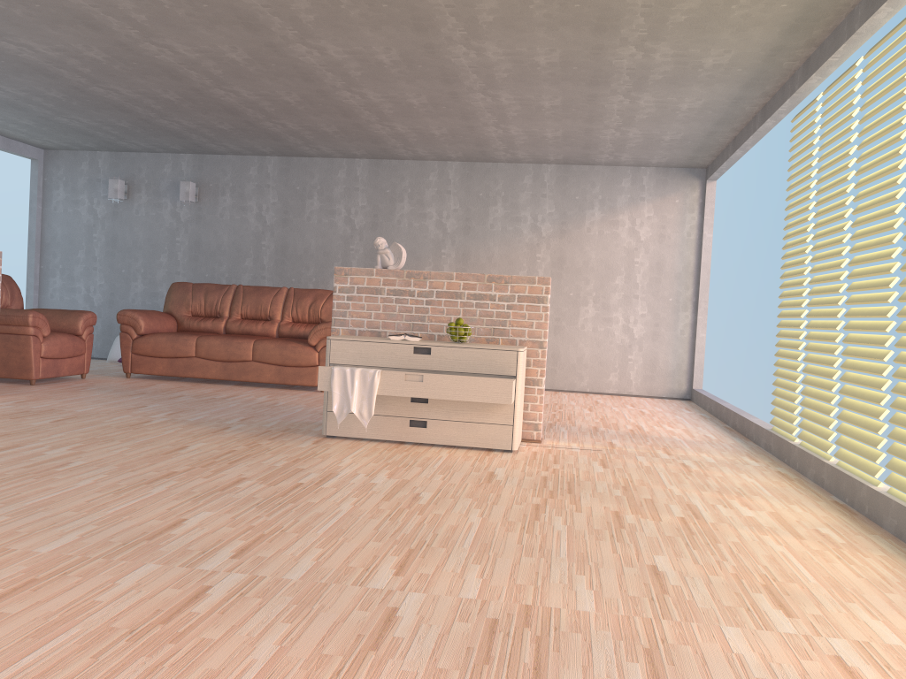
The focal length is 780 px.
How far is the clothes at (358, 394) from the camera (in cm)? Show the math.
Opposite edges: (366, 367), (366, 430)
True size ≈ 35.8 cm
Apparent size = 430 - 367 = 63 px
Depth = focal length × true size / apparent size = 780 × 35.8 / 63 = 443.2 cm
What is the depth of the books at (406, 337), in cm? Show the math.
Opposite edges: (387, 336), (422, 338)
True size ≈ 21.1 cm
Apparent size = √((422 - 387)² + (338 - 336)²) = 35 px
Depth = focal length × true size / apparent size = 780 × 21.1 / 35 = 470.2 cm
